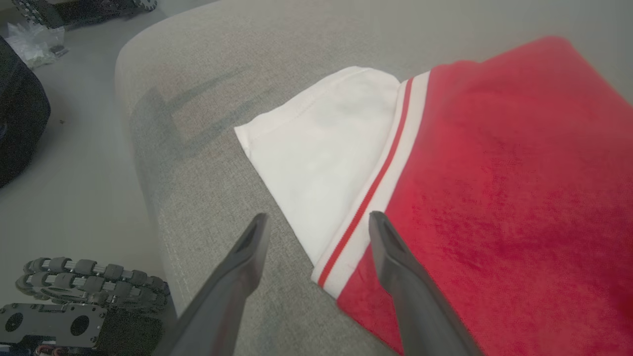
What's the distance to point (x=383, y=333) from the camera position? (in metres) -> Approximately 0.114 metres.
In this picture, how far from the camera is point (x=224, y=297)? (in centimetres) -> It's roughly 6.7 centimetres from the lens.
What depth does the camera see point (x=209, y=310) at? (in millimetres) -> Maybe 63 millimetres.
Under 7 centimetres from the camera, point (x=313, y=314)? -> No.
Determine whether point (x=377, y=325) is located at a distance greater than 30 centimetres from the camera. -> No.
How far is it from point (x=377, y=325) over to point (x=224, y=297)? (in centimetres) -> About 8.0 centimetres, straight-line.
